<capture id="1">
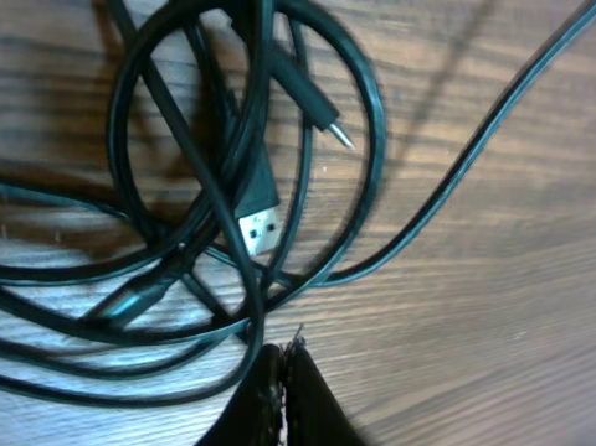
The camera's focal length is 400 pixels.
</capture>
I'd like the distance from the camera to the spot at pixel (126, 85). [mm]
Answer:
The range from the camera to the spot at pixel (126, 85) is 105 mm.
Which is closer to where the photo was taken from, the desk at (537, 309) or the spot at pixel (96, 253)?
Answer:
Measured from the camera, the closer of the desk at (537, 309) and the spot at pixel (96, 253) is the spot at pixel (96, 253).
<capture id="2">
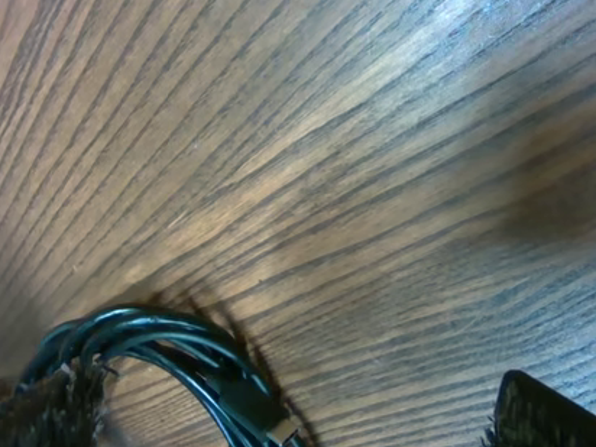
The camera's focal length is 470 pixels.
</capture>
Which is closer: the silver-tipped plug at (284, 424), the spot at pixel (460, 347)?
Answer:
Between the silver-tipped plug at (284, 424) and the spot at pixel (460, 347), the lens is nearest to the spot at pixel (460, 347).
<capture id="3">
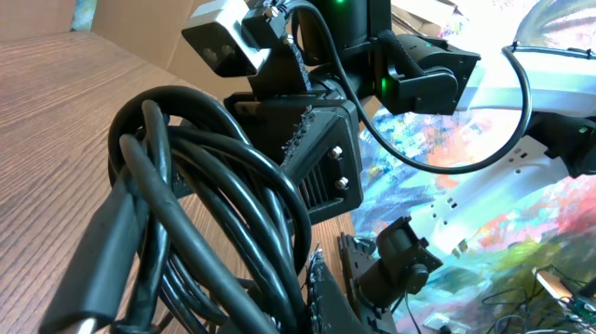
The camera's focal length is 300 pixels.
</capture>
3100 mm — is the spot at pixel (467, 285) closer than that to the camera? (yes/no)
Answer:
yes
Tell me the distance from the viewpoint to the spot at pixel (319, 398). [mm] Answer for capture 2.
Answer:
Relative to the camera, the spot at pixel (319, 398) sits at a depth of 170 mm.
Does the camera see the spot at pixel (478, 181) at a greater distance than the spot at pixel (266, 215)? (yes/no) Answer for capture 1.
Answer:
yes
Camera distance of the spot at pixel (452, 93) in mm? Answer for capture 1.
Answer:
The spot at pixel (452, 93) has a depth from the camera of 150 mm.
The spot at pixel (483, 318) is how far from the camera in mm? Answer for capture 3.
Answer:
The camera's distance to the spot at pixel (483, 318) comes out to 1468 mm.
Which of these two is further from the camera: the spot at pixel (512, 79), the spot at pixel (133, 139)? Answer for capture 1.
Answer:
Between the spot at pixel (133, 139) and the spot at pixel (512, 79), the one that lies farther from the camera is the spot at pixel (512, 79).
